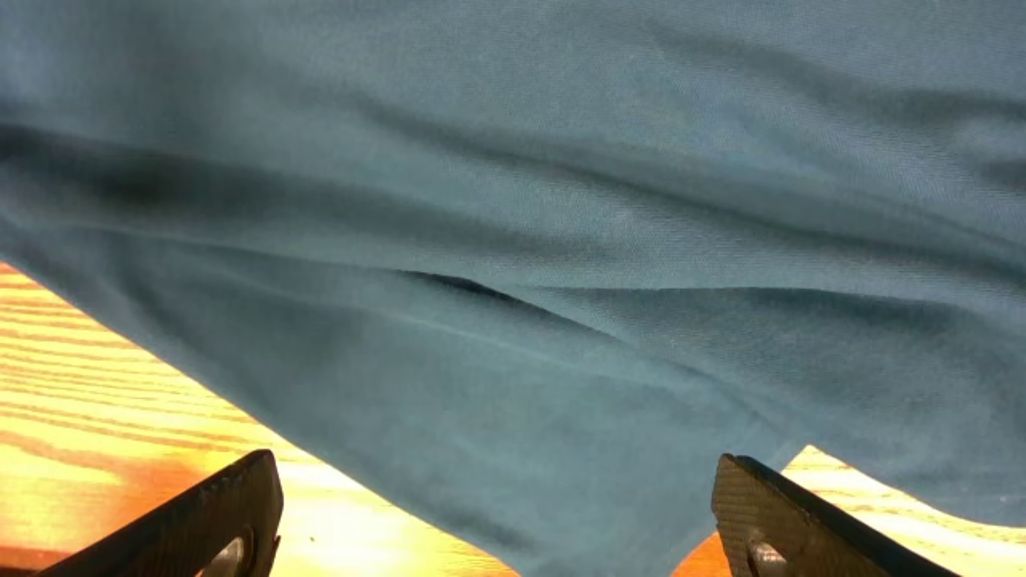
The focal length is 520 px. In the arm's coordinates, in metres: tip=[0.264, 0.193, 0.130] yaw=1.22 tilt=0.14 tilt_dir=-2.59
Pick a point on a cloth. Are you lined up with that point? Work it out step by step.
Cloth: at (561, 246)
Where the gripper would land: (546, 258)
Offset right in the image ≈ 0.006 m
Offset up in the image ≈ 0.007 m
Image right, in the arm's axes = (cos(yaw), sin(yaw)) = (cos(1.22), sin(1.22)) = (0.344, 0.939)
Image up, in the arm's axes = (-sin(yaw), cos(yaw)) = (-0.939, 0.344)
Move = offset right × image right + offset up × image up = 0.006 × (0.344, 0.939) + 0.007 × (-0.939, 0.344) = (-0.005, 0.008) m
New position = tip + move = (0.264, 0.193) + (-0.005, 0.008) = (0.259, 0.201) m
Length of the move = √((-0.005)² + 0.008²) = 0.009 m
Lined up (within 0.02 m)? 0.009 < 0.02, so yes
